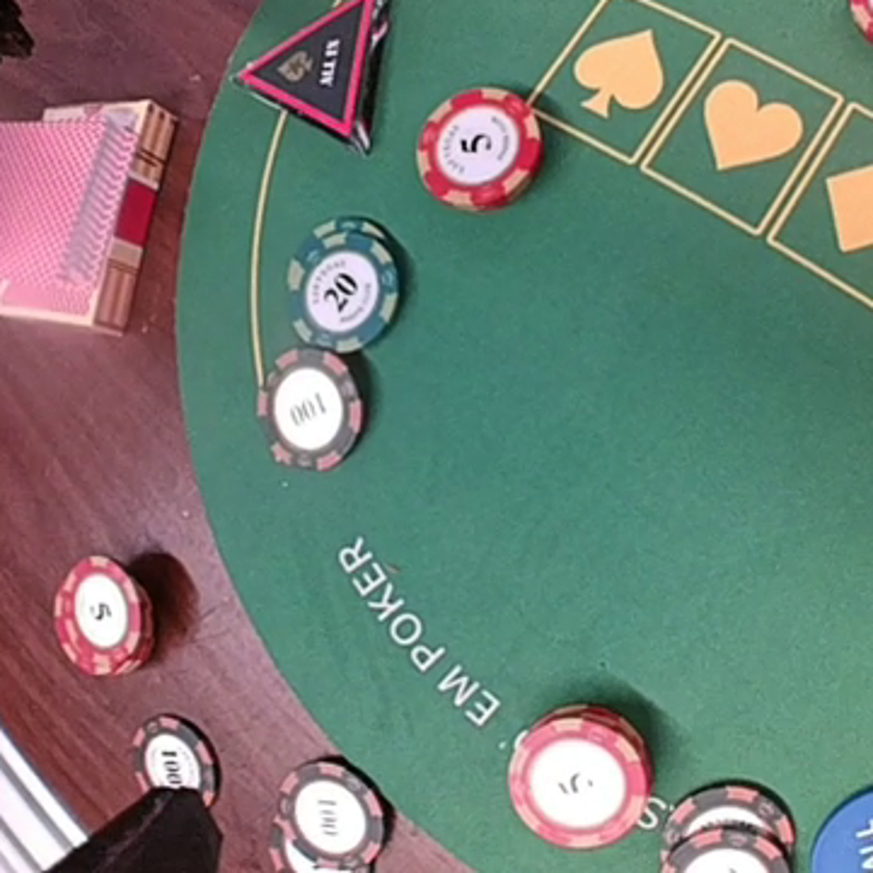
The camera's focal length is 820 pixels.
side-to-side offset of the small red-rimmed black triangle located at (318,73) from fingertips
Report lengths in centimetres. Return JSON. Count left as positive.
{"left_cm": 8.0}
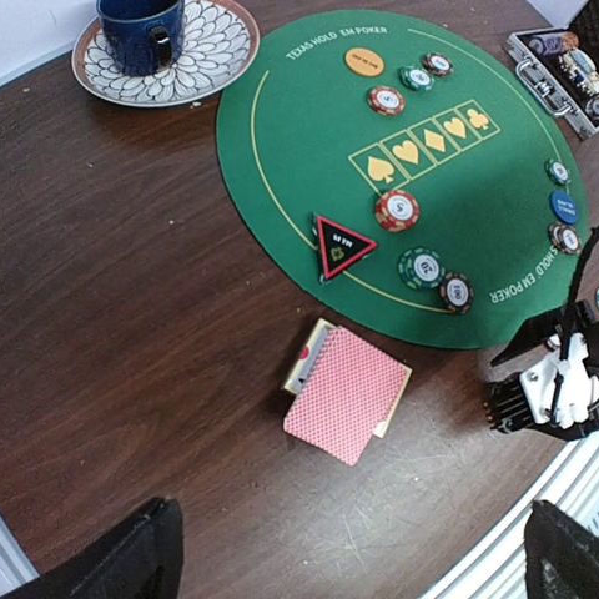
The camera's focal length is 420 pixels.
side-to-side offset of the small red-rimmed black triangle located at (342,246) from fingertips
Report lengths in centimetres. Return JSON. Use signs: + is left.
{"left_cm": 0.8}
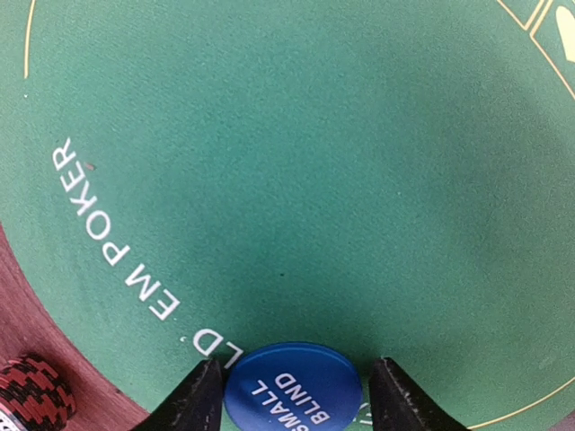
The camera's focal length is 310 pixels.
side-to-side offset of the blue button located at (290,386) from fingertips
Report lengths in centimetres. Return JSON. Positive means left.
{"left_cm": 0.2}
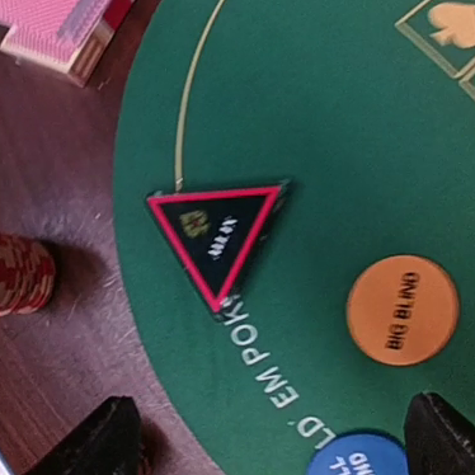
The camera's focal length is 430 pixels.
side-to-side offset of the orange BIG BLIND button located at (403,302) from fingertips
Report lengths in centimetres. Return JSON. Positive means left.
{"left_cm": -5.8}
